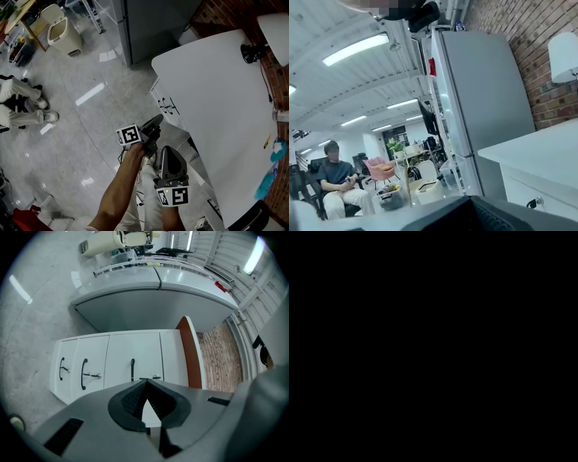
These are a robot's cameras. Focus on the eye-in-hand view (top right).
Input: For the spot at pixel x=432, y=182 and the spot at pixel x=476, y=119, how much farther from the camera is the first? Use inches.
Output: 21.6 inches
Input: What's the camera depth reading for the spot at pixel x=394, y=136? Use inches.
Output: 183.6 inches
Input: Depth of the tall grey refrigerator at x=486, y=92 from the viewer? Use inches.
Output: 25.4 inches
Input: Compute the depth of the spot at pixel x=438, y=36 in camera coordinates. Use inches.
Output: 28.9 inches
